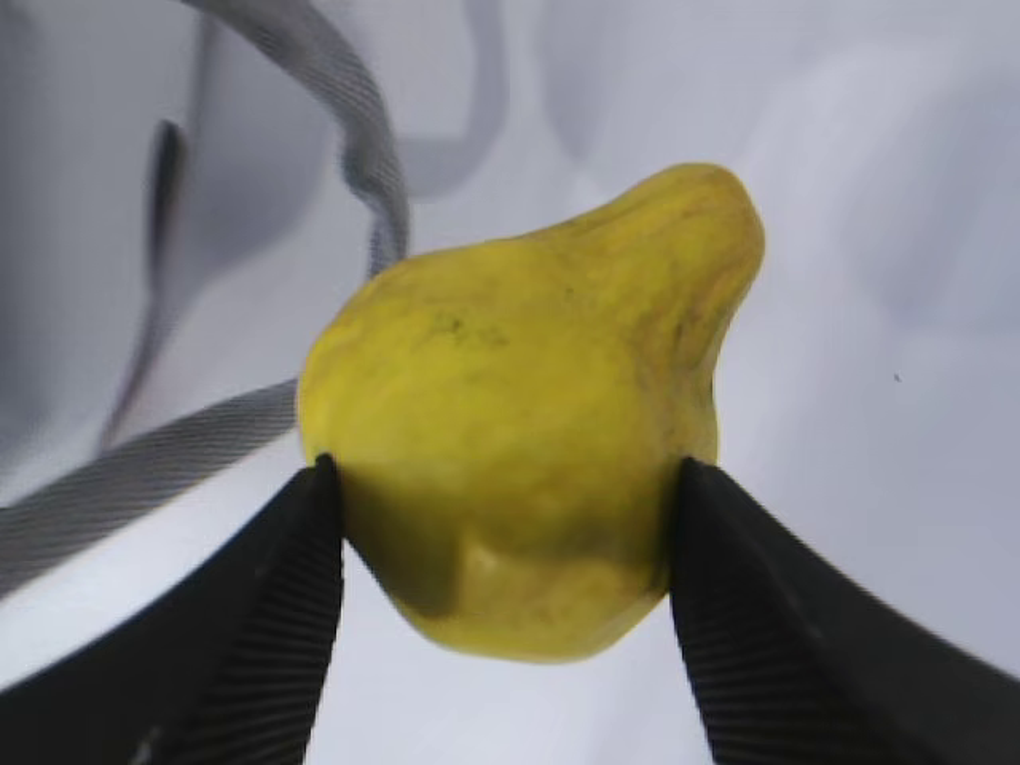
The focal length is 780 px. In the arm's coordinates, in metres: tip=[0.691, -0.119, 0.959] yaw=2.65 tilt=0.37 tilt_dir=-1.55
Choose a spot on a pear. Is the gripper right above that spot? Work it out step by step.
Pear: pixel (525, 415)
Spot straight below the gripper: (506, 517)
Gap right in the image ≈ 0.005 m
Gap up in the image ≈ 0.018 m
Image right, in the arm's axes = (cos(yaw), sin(yaw)) = (cos(2.65), sin(2.65)) = (-0.882, 0.472)
Image up, in the arm's axes = (-sin(yaw), cos(yaw)) = (-0.472, -0.882)
Move = gap right × image right + gap up × image up = 0.005 × (-0.882, 0.472) + 0.018 × (-0.472, -0.882) = (-0.013, -0.014) m
Goal = tip + move = (0.691, -0.119) + (-0.013, -0.014) = (0.678, -0.133) m
Distance to move = √((-0.013)² + (-0.014)²) = 0.019 m
Lined up (within 0.02 m)? 0.019 < 0.02, so yes
